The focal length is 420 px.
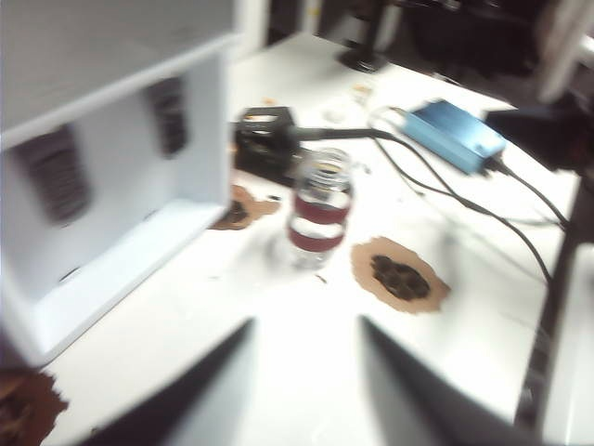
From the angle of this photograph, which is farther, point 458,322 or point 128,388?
point 458,322

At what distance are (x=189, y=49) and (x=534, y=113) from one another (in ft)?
0.99

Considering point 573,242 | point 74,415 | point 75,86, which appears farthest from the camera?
point 573,242

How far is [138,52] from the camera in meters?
0.28

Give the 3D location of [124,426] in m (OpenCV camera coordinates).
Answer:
(-0.030, 0.034, 0.071)

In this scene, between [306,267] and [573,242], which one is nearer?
[306,267]

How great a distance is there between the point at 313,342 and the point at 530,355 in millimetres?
212

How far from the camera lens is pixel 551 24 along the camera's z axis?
5.472ft

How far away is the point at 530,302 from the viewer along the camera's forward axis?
18.00 inches

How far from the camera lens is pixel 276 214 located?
522mm

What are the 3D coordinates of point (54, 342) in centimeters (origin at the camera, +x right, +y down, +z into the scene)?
(-21.8, 10.2, 36.8)

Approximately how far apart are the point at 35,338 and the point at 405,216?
1.344ft

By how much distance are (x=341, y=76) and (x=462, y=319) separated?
52.9 centimetres

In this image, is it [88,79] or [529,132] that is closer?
[88,79]

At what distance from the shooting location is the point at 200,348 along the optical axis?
39.1 cm

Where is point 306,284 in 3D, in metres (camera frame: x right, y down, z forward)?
(0.002, 0.064, 0.449)

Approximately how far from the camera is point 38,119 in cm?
24.7

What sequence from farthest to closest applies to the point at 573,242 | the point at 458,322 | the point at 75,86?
the point at 573,242 → the point at 458,322 → the point at 75,86

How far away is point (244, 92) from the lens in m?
0.72

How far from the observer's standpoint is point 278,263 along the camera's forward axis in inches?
18.36

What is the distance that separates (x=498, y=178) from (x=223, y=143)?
40.0 cm

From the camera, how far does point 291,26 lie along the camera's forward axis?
1.58 m

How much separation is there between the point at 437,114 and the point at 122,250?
0.48m
